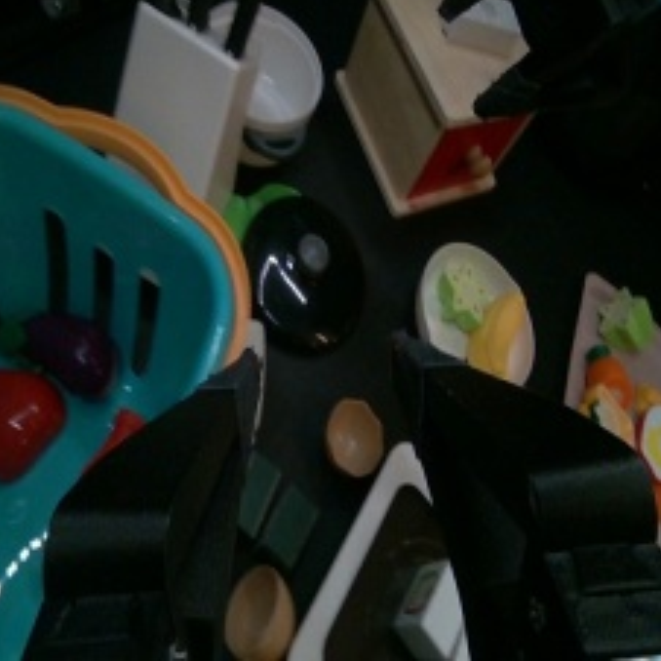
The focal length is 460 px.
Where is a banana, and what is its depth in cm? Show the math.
Position in the image: (489, 346)
Edge pixels: (481, 327), (515, 336)
Span in pixels = sqrt((515 - 481)^2 + (336 - 327)^2) = 35 px
Real span: about 3.0 cm
Depth = focal length * real span / span in pixels = 460 * 3.0 / 35 = 39.4 cm
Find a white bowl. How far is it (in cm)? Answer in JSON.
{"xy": [446, 334], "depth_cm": 41.0}
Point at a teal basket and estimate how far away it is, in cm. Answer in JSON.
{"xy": [33, 220], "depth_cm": 25.9}
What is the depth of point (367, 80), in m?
0.47
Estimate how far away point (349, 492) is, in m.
0.34
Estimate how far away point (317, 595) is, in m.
0.27
